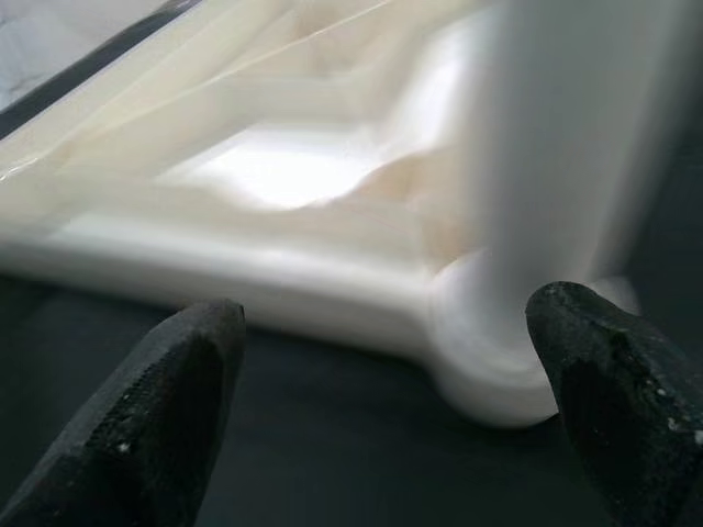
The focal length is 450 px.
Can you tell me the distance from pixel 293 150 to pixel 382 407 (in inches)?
7.62

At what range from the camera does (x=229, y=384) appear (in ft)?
0.283

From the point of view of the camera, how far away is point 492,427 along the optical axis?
0.139 m

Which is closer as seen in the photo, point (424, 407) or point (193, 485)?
point (193, 485)

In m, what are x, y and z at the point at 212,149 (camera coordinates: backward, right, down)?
(-0.312, -0.097, -0.075)

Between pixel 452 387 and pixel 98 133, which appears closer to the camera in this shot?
pixel 452 387

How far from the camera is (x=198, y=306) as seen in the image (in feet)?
0.294

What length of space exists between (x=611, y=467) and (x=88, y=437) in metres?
0.076

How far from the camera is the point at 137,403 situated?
6.2 cm

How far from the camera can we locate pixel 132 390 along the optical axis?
0.207ft

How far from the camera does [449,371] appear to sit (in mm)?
130

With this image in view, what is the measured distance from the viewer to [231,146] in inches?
12.29

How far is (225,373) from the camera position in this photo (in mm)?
84

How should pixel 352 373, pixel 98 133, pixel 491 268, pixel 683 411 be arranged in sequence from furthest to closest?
pixel 98 133 > pixel 352 373 > pixel 491 268 > pixel 683 411

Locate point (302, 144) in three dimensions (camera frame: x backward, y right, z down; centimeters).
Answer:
(-30.2, -3.3, -7.7)

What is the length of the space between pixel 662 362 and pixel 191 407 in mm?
71

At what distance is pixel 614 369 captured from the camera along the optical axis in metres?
0.068

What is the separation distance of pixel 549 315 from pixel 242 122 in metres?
0.293

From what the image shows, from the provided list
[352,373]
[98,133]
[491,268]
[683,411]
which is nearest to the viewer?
[683,411]

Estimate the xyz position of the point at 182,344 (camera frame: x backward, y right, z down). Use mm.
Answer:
(-73, -27, 14)

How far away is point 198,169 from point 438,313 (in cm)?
22.2

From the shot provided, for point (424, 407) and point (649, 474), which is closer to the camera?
point (649, 474)

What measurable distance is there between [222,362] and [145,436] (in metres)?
0.023
